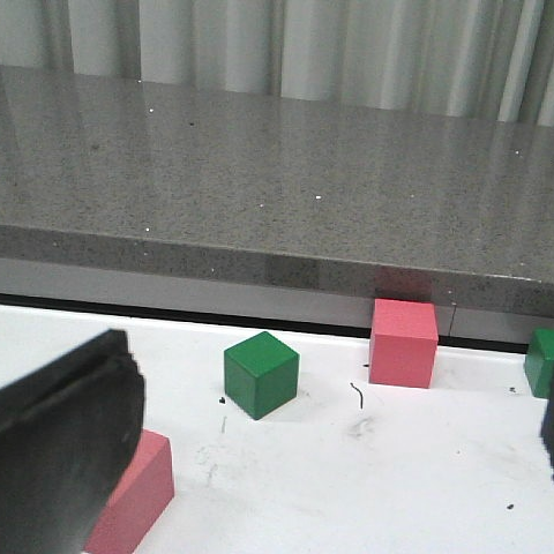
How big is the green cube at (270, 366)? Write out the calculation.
Actual span ≈ 7.3 cm
Endpoints: (226, 394), (295, 352)
Apparent span = √((295 − 226)² + (394 − 352)²) = 81 px
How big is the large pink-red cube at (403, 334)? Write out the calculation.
Actual span ≈ 8.0 cm
Endpoints: (399, 384), (407, 302)
Apparent span = √((407 − 399)² + (384 − 302)²) = 82 px
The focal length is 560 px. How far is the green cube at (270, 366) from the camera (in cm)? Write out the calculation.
Distance from the camera = focal length × actual span ÷ apparent span = 560 × 7.3 ÷ 81 = 50.5 cm
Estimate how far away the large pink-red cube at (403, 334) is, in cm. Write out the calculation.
Distance from the camera = focal length × actual span ÷ apparent span = 560 × 8.0 ÷ 82 = 54.6 cm
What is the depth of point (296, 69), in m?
1.101
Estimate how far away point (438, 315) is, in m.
0.592
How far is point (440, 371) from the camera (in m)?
0.572
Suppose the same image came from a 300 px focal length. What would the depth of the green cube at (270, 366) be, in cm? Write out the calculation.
Distance from the camera = focal length × actual span ÷ apparent span = 300 × 7.3 ÷ 81 = 27.0 cm
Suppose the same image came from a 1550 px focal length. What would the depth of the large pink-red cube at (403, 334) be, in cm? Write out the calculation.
Distance from the camera = focal length × actual span ÷ apparent span = 1550 × 8.0 ÷ 82 = 151.2 cm
